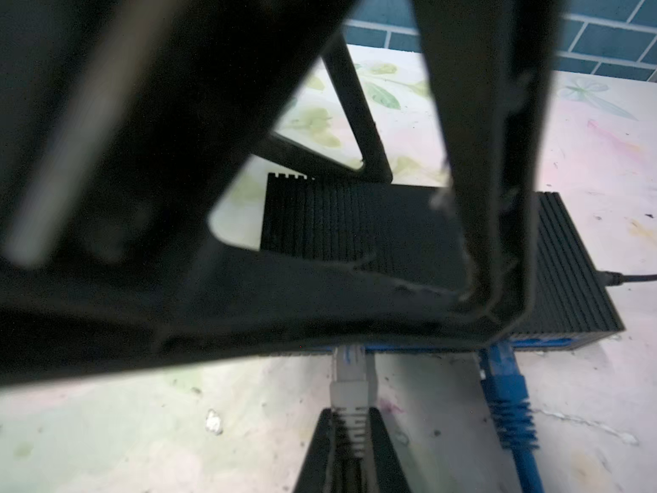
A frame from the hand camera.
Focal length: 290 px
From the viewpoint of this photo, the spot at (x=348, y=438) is 0.077 m away.
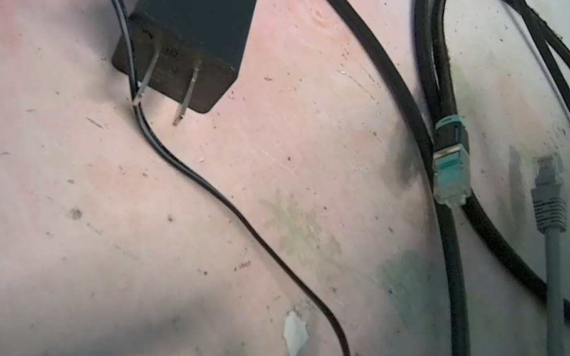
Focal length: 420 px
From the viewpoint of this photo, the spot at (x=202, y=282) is 0.123 m away.
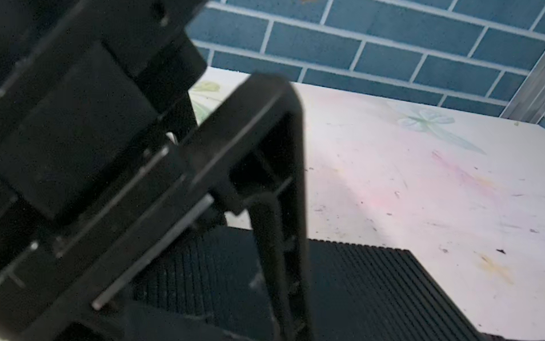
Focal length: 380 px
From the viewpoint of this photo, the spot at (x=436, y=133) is 0.476 m away.
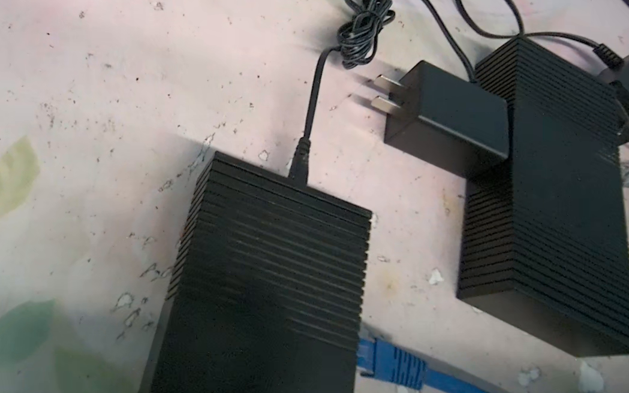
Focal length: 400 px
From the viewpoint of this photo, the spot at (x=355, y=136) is 0.214 m away.
